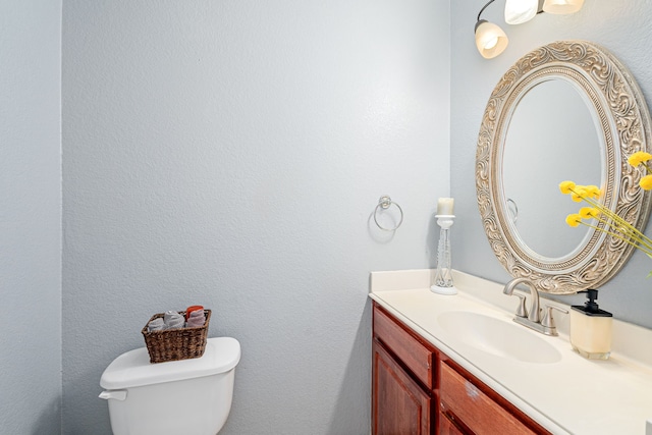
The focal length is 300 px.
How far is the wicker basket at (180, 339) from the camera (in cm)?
114.3
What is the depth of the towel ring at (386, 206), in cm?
158.3
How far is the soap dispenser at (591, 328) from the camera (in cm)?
86.8
